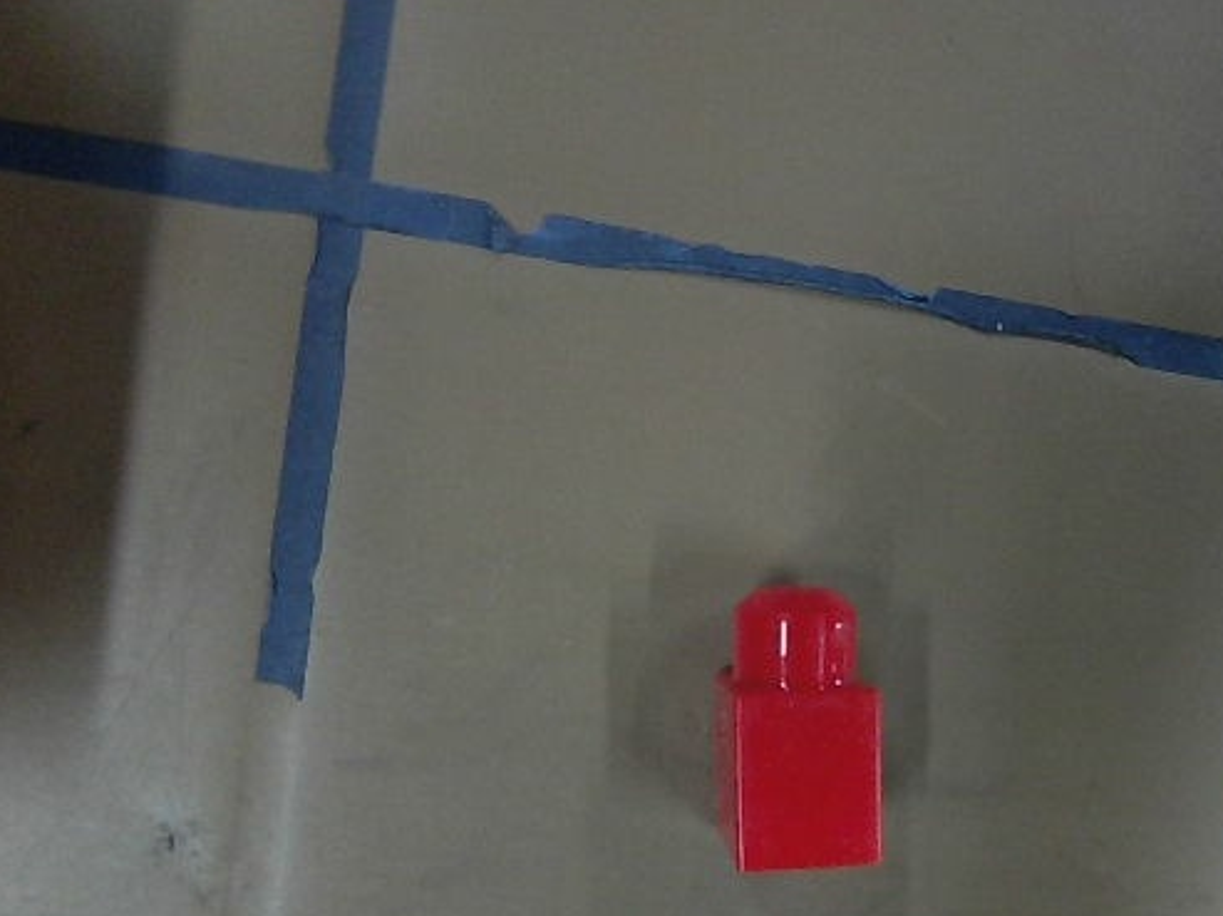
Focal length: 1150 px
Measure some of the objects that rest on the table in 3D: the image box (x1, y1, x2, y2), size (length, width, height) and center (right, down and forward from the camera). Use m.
1. red plastic block: [717, 586, 881, 871]; [0.056, 0.032, 0.033]; [0.038, 0.056, 0.243] m

